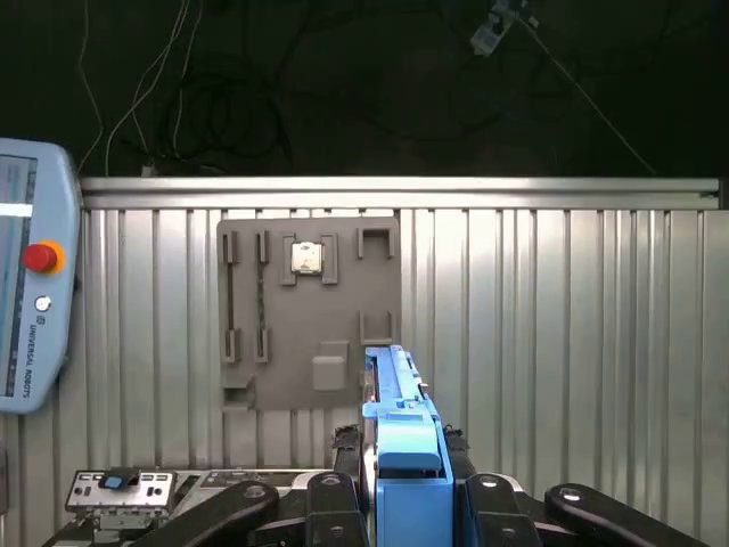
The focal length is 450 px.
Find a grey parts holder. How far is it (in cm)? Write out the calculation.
Location: (310, 285)
Edge pixels: (308, 219), (311, 407)
Size in the image = √((311 - 308)² + (407 - 219)²) = 188 px
True size ≈ 21.4 cm
Distance = focal length · true size / size in the image = 450 · 21.4 / 188 = 51.2 cm
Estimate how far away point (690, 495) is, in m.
0.53
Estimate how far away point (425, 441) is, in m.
0.12
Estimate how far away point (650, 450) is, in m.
0.53
